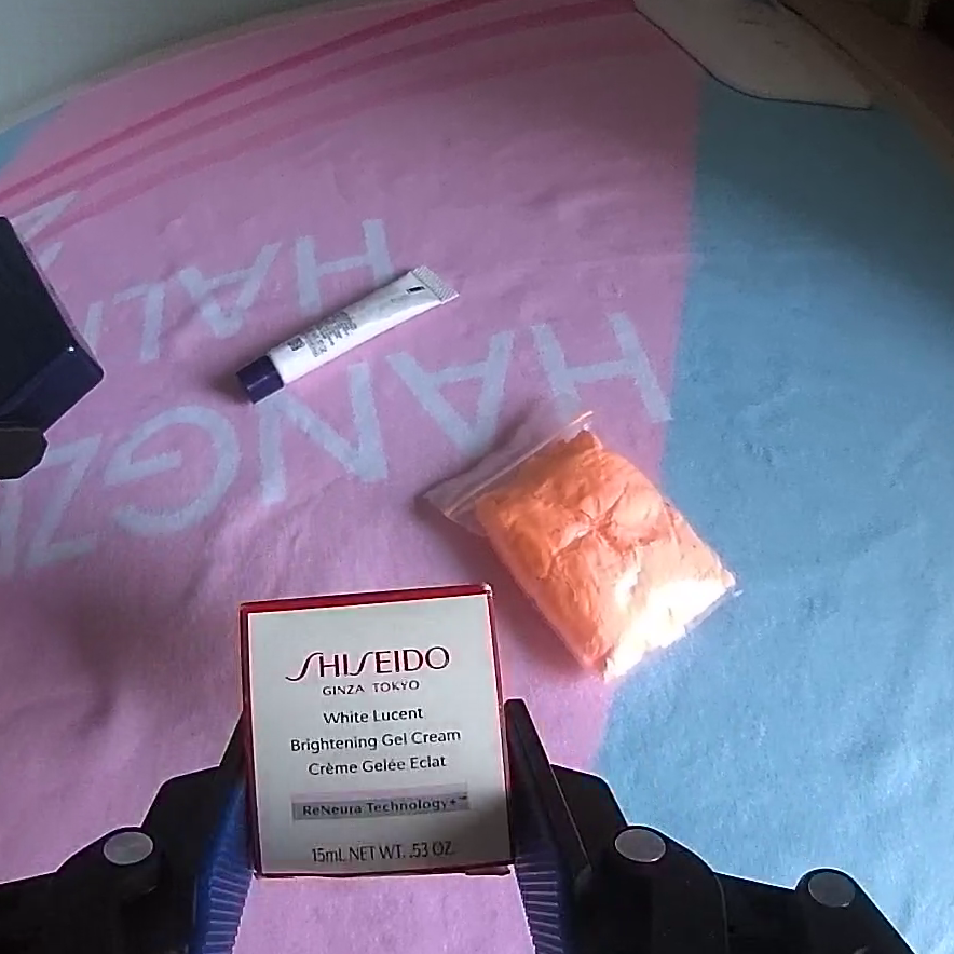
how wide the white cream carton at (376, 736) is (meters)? 0.036 m.
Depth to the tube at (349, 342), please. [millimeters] 212 mm.
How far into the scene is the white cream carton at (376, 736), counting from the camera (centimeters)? 9.2 cm.
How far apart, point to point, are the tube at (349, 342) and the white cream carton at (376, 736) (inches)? 6.1 in.
